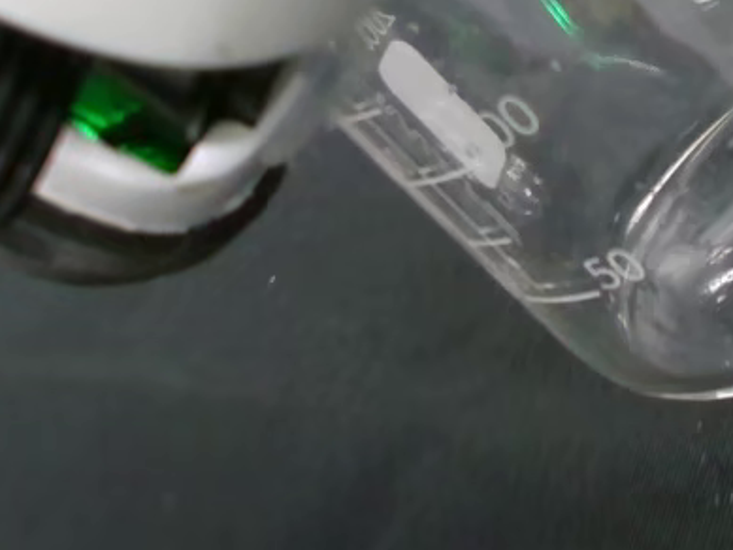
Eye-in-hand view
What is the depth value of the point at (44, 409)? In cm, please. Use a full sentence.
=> The distance between the lens and the point at (44, 409) is 27.9 centimeters.
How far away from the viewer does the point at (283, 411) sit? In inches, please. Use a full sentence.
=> The depth of the point at (283, 411) is 9.2 inches.
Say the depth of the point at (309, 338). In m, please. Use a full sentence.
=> In this image, the depth of the point at (309, 338) is roughly 0.246 meters.
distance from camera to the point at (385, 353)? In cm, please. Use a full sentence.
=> In camera coordinates, the point at (385, 353) has a depth of 23.0 centimeters.
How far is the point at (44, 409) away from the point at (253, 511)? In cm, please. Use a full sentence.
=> A straight line from the point at (44, 409) to the point at (253, 511) would be 8.2 centimeters long.
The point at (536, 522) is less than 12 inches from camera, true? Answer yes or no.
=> Yes
